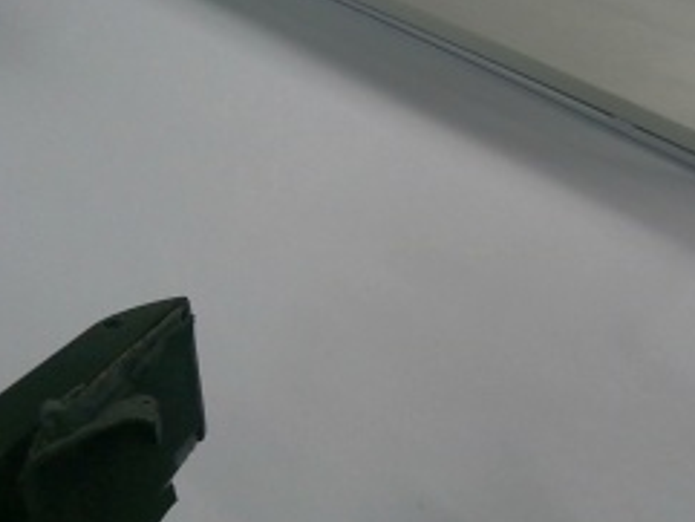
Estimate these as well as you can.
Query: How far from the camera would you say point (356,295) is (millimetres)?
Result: 210 millimetres
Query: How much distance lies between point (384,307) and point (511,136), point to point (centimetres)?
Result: 10.1 centimetres
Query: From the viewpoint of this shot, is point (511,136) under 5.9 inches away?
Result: no
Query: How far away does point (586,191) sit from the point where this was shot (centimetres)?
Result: 23.4 centimetres
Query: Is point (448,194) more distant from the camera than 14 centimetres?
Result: yes
